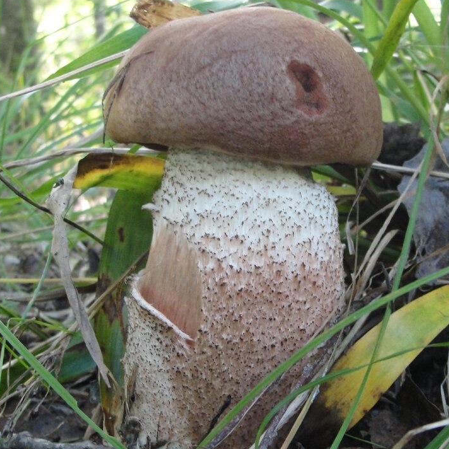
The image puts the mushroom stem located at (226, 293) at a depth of 22.7 centimeters.
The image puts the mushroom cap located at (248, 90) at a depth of 20.8 centimeters.
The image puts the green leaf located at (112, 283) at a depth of 26.5 centimeters.
